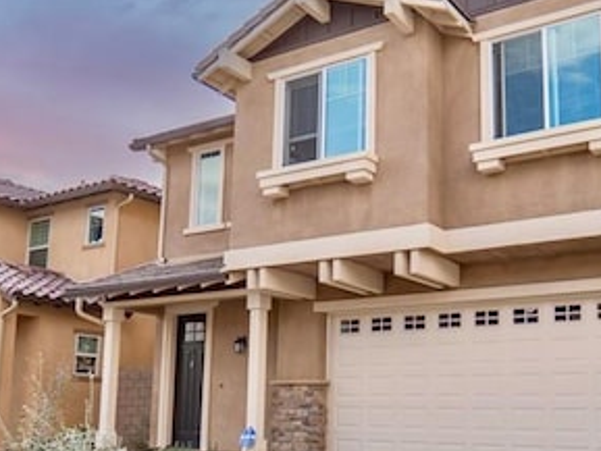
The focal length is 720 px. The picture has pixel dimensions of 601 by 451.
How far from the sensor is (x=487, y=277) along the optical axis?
10553 mm

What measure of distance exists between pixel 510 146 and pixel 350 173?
2342mm

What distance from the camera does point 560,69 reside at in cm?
975

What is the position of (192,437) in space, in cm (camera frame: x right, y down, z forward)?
(-208, 413, 1397)

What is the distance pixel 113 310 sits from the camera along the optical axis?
583 inches

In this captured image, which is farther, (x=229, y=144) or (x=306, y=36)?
(x=229, y=144)

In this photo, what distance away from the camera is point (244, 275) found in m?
12.0

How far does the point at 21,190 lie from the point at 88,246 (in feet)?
15.4

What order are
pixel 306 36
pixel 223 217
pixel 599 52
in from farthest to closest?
1. pixel 223 217
2. pixel 306 36
3. pixel 599 52

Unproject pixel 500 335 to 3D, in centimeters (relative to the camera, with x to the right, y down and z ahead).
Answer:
(298, 164, 1036)

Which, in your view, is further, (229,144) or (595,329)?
(229,144)

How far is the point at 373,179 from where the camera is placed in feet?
34.7

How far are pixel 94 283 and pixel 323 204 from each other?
627cm

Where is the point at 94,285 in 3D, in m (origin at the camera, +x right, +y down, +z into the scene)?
(-4.04, 1.24, 14.88)

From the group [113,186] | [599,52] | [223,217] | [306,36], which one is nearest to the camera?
[599,52]

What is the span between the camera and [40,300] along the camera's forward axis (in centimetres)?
1634

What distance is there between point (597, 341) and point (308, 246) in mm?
4479

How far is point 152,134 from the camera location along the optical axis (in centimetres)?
1564

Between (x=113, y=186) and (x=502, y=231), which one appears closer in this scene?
(x=502, y=231)

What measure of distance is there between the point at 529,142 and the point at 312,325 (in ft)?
16.5

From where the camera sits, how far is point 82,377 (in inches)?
677

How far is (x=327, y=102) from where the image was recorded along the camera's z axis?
38.1 feet

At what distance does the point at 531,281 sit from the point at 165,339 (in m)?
7.77
